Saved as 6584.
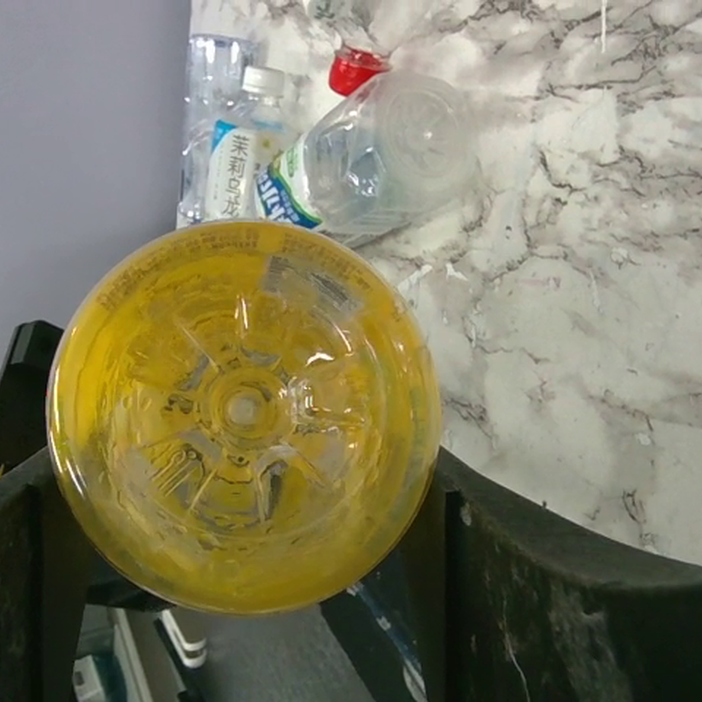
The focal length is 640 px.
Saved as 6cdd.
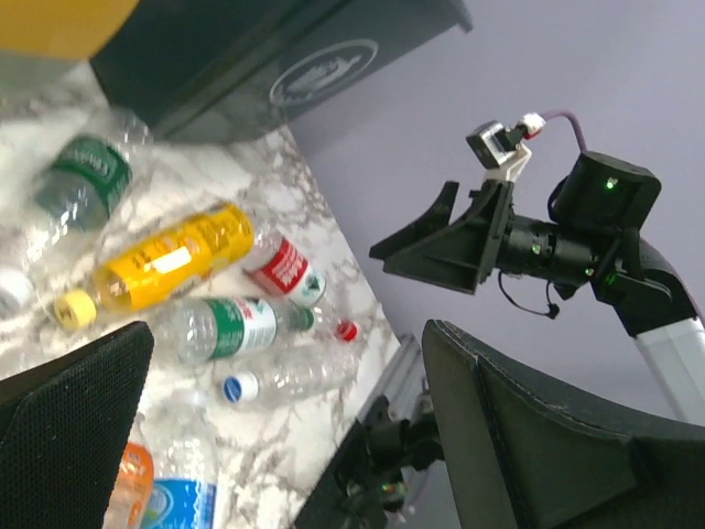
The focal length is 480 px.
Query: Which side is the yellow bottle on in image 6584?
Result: left
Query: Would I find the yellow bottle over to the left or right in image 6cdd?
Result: left
